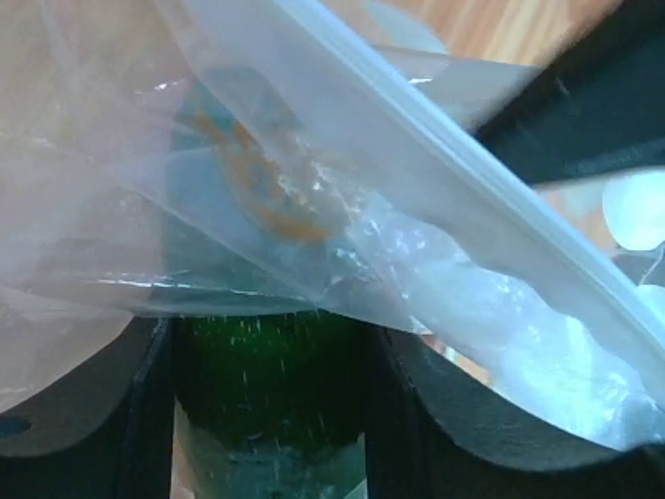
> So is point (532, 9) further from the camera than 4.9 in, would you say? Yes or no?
yes
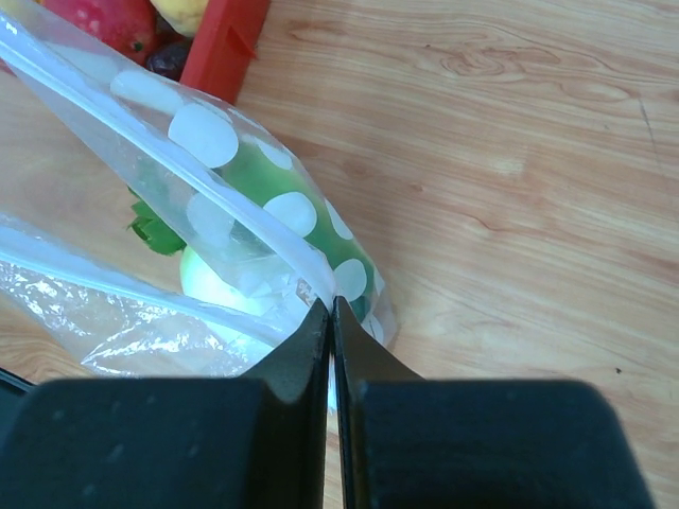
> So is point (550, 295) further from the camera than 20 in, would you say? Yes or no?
no
